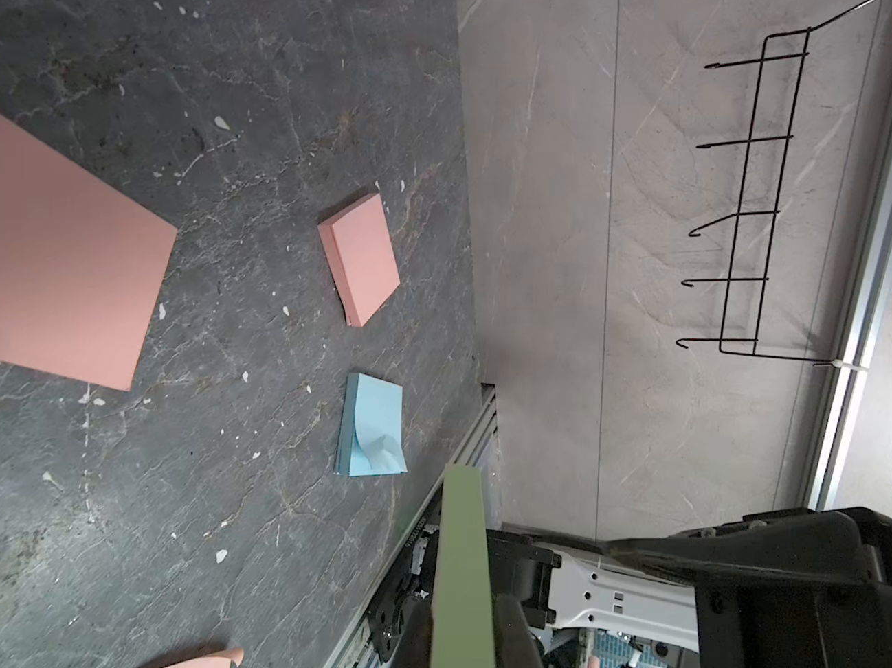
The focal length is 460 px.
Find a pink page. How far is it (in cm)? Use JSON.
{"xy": [34, 266], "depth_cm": 17.2}
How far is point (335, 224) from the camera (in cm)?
32.9
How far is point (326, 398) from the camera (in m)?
0.347
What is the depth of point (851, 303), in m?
0.545
